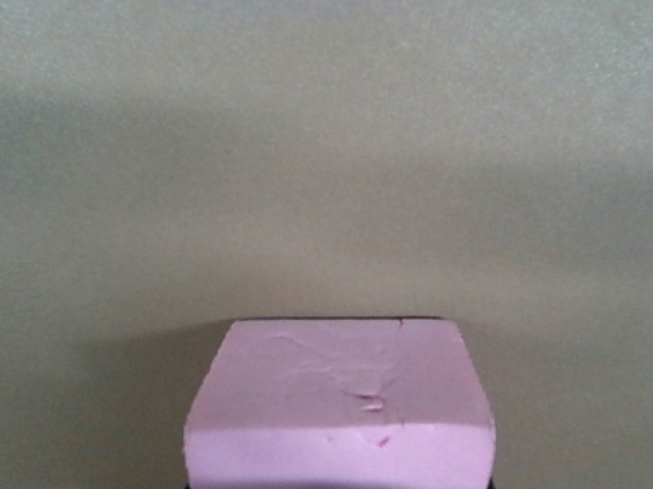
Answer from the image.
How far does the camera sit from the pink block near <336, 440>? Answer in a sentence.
I'd say 4.7 inches.
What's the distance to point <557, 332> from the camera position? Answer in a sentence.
It's roughly 7.0 inches from the lens.
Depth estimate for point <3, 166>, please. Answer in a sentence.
Point <3, 166> sits about 6.5 inches away.
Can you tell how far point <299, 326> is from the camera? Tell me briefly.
Depth: 6.5 inches.
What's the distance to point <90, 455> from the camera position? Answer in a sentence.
The depth is 7.3 inches.
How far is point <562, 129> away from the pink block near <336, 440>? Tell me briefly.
About 4.1 inches apart.
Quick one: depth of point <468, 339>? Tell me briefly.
Depth: 7.0 inches.
